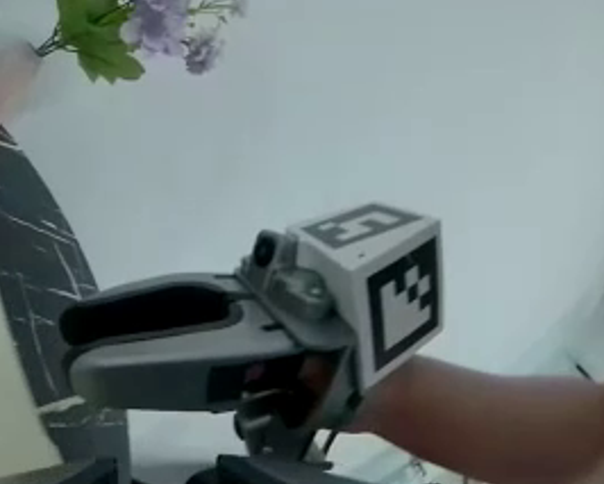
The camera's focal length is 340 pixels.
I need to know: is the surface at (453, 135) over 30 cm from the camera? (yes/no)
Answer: yes
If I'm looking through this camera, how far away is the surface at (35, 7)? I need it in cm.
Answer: approx. 34.1 cm
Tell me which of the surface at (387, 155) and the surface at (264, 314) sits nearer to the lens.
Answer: the surface at (264, 314)
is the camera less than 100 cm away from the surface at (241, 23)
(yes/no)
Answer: yes
